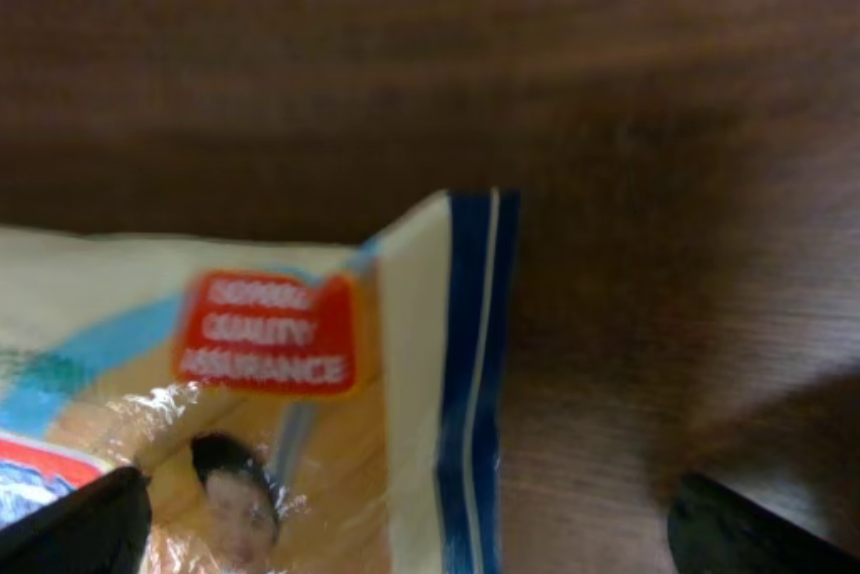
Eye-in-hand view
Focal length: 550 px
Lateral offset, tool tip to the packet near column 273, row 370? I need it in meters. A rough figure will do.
0.02 meters to the left
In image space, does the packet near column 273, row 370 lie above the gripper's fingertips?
yes
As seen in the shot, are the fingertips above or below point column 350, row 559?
above
